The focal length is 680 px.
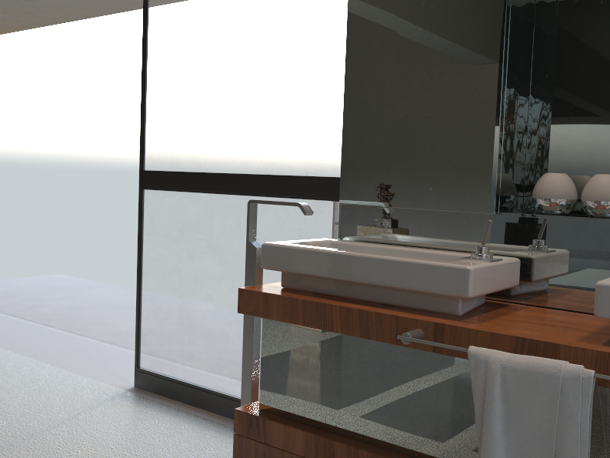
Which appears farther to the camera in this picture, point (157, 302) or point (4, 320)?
point (157, 302)

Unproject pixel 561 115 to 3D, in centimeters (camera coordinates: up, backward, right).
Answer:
(38, -223, 85)

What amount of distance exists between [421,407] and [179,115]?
4.51 metres

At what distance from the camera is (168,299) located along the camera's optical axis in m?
9.90

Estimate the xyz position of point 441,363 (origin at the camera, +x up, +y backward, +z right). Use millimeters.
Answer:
(-363, -1826, 367)

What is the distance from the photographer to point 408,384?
189 centimetres

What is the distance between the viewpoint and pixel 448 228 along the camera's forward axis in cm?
226

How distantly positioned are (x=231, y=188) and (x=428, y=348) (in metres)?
1.45

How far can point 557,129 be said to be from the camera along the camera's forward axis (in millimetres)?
2237

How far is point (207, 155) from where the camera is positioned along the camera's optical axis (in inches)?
225

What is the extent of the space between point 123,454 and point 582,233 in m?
1.84

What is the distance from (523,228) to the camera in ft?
6.88

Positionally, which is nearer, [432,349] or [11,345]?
[432,349]

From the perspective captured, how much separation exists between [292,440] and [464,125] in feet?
3.72

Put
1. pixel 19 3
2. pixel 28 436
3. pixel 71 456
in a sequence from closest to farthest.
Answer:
pixel 71 456, pixel 28 436, pixel 19 3

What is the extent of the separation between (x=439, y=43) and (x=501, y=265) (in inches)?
31.1

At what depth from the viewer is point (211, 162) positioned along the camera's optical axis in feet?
18.6

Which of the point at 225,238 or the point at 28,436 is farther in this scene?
the point at 225,238

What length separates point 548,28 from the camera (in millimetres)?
2244

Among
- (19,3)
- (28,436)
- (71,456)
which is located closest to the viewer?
(71,456)

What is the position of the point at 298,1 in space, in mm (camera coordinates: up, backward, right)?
(1797, -5404, -48)

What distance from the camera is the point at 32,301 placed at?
18.5 feet

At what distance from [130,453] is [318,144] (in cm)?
304
